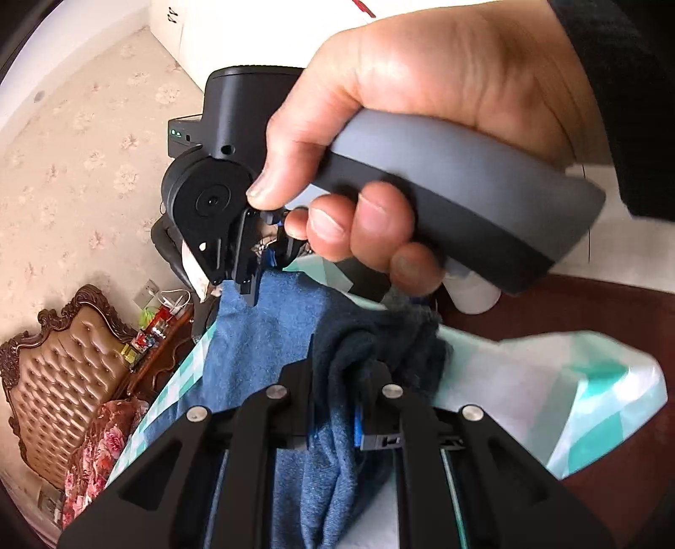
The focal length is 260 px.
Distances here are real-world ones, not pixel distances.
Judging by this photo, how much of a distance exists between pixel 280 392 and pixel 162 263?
1497mm

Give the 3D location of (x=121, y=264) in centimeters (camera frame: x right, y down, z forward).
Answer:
(-119.8, -7.8, 109.3)

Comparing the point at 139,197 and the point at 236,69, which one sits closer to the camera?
the point at 236,69

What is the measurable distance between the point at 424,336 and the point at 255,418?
104mm

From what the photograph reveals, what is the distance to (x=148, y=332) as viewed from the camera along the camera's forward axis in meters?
1.045

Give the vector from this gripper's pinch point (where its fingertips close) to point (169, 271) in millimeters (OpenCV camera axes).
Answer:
(-937, -73, 1122)

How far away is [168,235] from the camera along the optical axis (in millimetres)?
1062

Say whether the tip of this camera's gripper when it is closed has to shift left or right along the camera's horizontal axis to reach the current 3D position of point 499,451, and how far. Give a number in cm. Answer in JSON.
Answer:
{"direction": "right", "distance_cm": 4.9}

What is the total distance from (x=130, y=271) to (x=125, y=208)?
1.170 feet

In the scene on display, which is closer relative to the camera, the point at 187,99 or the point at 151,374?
the point at 151,374

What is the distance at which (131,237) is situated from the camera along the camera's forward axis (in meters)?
1.109

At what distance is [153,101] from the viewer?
1016 mm

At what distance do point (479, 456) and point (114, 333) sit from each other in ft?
5.321

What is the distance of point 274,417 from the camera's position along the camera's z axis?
74 millimetres

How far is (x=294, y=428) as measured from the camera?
0.070 m

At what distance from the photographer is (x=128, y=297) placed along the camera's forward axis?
3.700ft

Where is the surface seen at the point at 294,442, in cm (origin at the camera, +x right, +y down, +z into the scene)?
(-1.3, 5.0, 6.8)

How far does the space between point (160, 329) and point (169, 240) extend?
42.8cm

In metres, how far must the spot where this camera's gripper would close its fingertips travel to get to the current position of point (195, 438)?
0.084

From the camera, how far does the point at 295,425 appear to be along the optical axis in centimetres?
7.1

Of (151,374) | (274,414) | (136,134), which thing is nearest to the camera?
(274,414)

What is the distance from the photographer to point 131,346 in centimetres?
104.7

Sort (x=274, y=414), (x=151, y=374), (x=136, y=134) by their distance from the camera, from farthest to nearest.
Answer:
(x=136, y=134), (x=151, y=374), (x=274, y=414)

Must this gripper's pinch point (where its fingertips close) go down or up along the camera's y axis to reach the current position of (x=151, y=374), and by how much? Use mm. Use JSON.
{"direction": "down", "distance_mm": 384}

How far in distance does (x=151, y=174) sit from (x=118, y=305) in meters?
0.766

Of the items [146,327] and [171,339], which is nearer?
[171,339]

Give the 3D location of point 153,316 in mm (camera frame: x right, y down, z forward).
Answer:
(-961, 198, 1122)
